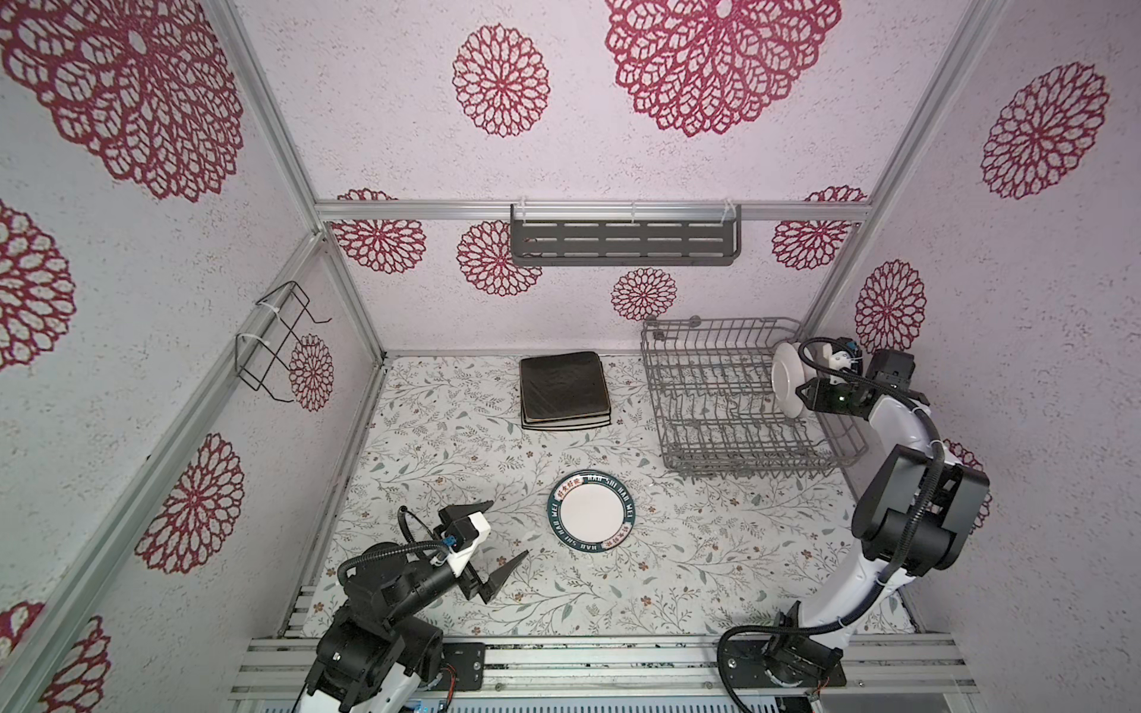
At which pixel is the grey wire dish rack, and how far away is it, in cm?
(711, 381), 118.0 cm
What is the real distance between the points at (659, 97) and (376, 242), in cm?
66.9
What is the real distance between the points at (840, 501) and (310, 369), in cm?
119.0
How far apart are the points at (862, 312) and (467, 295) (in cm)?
94.6
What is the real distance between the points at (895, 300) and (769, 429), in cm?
37.3
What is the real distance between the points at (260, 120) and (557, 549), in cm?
96.5
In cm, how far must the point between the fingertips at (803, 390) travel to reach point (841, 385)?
11.8
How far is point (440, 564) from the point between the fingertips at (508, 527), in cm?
13.2
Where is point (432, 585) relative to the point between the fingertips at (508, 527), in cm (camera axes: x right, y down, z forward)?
-8.7, 4.8, -9.4
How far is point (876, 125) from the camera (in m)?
0.841
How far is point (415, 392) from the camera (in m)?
1.156
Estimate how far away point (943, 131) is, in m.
0.803
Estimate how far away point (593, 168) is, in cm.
89.6
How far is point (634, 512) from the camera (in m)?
0.917
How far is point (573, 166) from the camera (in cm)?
89.3
